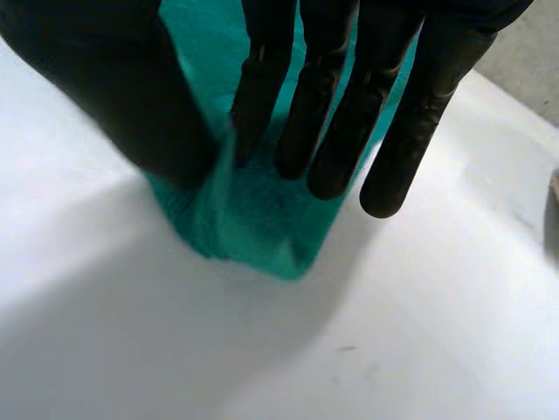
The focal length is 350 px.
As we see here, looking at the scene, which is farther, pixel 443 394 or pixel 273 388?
pixel 443 394

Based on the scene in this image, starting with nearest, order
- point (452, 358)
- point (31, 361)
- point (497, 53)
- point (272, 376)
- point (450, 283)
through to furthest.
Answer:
1. point (31, 361)
2. point (272, 376)
3. point (452, 358)
4. point (450, 283)
5. point (497, 53)

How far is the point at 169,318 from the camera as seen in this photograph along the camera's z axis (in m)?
0.10

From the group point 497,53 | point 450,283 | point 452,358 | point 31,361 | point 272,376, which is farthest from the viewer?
point 497,53

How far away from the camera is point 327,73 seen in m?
0.13

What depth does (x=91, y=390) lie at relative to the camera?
86mm

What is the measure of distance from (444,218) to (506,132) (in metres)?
0.24

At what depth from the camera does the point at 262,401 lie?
10.0 cm

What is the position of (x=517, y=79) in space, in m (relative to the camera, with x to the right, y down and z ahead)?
(0.368, -0.196, 0.521)

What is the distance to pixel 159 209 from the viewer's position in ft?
0.42

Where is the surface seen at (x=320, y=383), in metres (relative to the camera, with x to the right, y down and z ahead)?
(0.014, 0.056, 0.109)

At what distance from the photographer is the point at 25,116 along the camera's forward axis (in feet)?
0.43

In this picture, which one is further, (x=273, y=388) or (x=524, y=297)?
(x=524, y=297)

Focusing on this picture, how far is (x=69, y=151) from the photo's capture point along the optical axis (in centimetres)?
13.0

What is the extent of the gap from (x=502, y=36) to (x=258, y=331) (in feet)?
1.99

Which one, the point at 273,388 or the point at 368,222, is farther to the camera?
the point at 368,222

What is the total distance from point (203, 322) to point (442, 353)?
96 millimetres

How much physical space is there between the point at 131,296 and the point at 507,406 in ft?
0.48

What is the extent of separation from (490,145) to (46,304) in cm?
35.5

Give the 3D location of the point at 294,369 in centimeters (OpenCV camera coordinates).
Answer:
(0.6, 5.2, 10.9)

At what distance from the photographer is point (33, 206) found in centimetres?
11.2

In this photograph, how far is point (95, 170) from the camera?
129mm

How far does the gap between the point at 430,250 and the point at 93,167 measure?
0.526 feet
